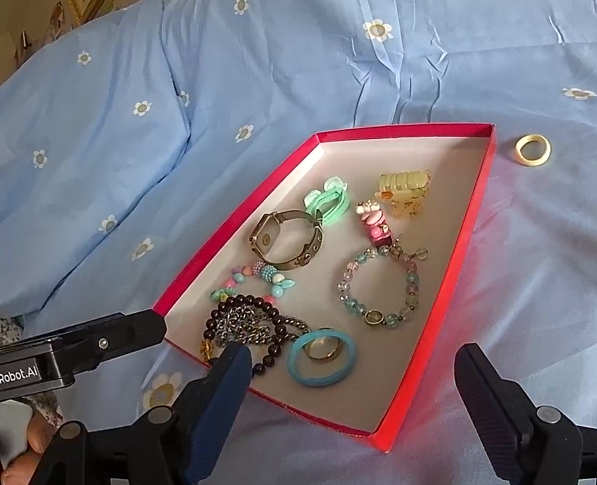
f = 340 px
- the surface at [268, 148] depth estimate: 22.1 inches
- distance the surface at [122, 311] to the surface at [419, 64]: 21.3 inches
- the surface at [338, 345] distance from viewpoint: 7.5 inches
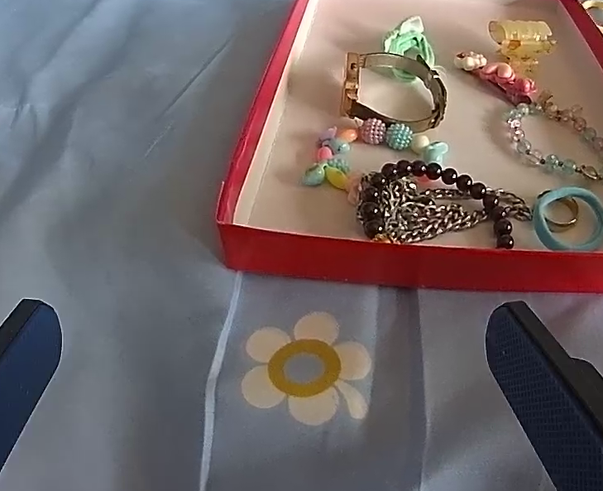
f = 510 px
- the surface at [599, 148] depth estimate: 9.6 inches
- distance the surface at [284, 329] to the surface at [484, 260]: 3.1 inches
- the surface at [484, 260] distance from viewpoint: 7.1 inches
